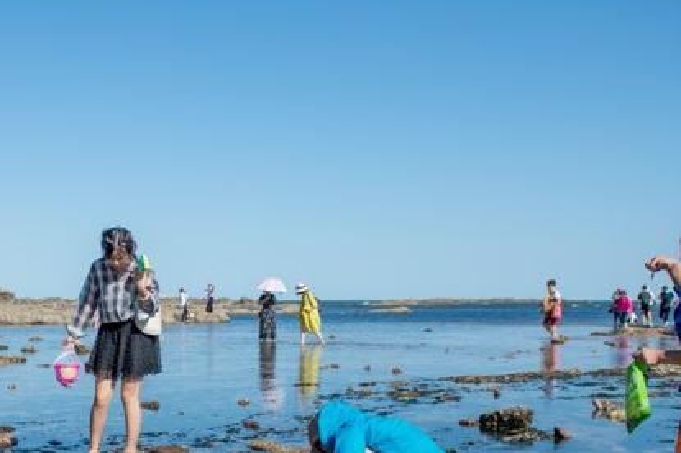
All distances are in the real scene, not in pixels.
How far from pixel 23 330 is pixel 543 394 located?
37.6 metres

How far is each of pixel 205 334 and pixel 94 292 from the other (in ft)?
115

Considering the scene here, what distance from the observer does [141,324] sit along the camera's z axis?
31.5 feet

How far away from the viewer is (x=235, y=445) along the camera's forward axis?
10.8m

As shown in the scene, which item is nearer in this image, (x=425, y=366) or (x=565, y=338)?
(x=425, y=366)

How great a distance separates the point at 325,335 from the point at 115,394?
27.9 m

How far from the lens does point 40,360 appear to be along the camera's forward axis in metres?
24.9

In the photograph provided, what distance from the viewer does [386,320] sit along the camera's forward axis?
260 feet

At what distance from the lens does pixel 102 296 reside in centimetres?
958

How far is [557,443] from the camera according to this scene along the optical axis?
36.4 feet

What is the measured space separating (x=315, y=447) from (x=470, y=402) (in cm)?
889

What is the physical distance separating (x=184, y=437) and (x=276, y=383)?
6.99 metres

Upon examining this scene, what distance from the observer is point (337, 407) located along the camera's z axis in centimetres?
684

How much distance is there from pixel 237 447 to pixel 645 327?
3689 centimetres

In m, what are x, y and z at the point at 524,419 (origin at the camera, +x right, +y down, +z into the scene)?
(2.58, 2.71, 11.86)

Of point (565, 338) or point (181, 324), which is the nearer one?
point (565, 338)

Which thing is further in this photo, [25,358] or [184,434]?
[25,358]

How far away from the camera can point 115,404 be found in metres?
15.2

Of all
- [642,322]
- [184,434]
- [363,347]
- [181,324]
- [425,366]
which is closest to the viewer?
[184,434]

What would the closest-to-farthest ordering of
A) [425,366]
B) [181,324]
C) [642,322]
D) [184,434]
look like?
[184,434] < [425,366] < [642,322] < [181,324]

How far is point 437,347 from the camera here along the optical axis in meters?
33.9

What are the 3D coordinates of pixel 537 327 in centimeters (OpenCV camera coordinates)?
(1389, 715, 5997)

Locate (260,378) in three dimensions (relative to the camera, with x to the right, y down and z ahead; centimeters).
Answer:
(-187, 353, 1963)
